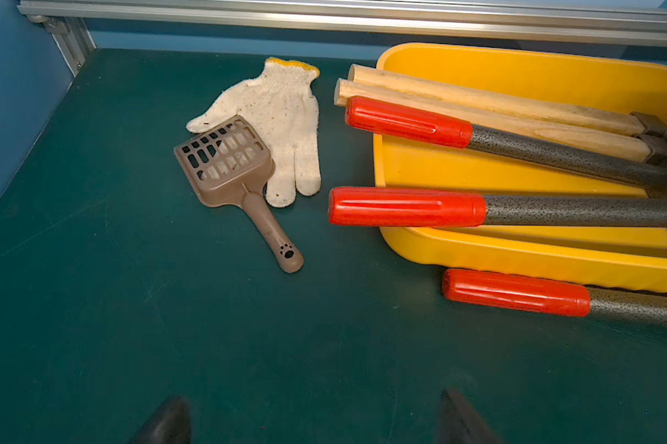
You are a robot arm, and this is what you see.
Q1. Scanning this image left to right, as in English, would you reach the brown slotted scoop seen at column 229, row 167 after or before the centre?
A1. Before.

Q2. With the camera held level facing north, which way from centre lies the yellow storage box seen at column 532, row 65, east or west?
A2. East.

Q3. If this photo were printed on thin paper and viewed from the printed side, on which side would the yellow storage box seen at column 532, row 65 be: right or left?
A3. Right.

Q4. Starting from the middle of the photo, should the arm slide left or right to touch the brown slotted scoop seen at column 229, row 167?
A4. Left.

